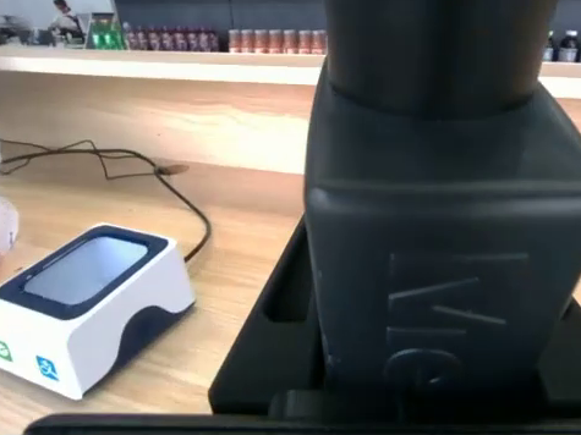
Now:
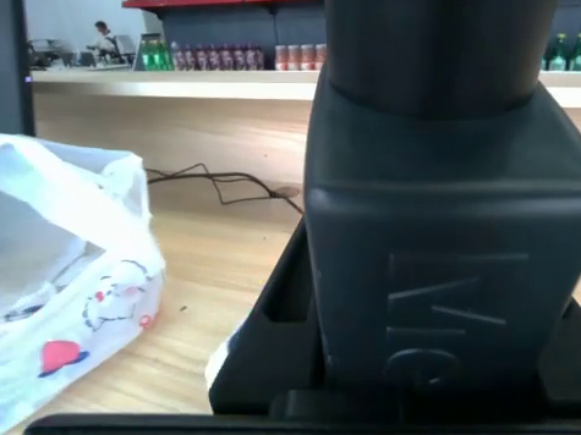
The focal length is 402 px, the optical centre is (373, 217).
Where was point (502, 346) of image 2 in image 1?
on the gripper
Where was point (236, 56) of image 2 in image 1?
[189, 39]
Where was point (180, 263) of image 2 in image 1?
[38, 231]
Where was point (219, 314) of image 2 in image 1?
hidden
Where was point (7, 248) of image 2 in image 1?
out of view
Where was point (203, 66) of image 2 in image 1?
[156, 48]
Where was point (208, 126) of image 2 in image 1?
[102, 104]
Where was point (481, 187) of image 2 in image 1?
on the gripper
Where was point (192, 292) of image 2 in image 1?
[35, 255]
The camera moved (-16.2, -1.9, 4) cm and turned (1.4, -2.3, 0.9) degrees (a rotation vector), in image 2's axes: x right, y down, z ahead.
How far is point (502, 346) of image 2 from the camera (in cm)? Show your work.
Match in image 1: it moves with the camera, so can't triangulate
Depth by eye ≈ 6.3 cm
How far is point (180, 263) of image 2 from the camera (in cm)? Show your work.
Match in image 1: (38, 231)
Lens distortion: small
With the camera's turn undone = (38, 231) rotated by (-1.4, 2.3, -0.9) degrees = (64, 245)
Disparity in x = 64 - 180 = -116 px
Pixels from centre = 64 - 373 = -309 px
Depth = (focal length × move right - pixels from centre × move ahead) / disparity = (402 × (-16.2) - (-309) × 4) / (-116) = (-6512.4 - (-1236)) / (-116) = -5276.4 / (-116) = 45.5 cm
